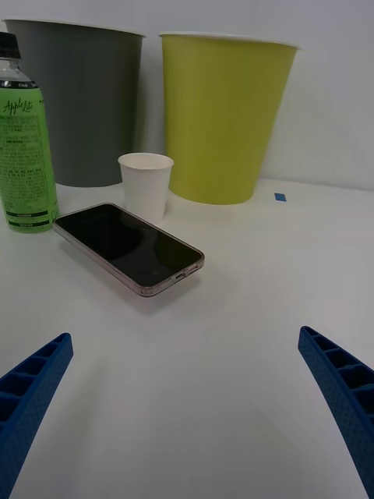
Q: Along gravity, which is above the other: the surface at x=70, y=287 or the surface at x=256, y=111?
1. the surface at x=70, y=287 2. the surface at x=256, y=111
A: 2
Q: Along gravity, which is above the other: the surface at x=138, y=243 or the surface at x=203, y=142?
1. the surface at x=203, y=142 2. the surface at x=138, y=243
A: 1
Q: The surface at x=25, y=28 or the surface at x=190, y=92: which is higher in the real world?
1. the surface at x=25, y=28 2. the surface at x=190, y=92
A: 1
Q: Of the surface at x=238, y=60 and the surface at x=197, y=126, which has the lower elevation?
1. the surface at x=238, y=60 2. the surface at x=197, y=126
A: 2
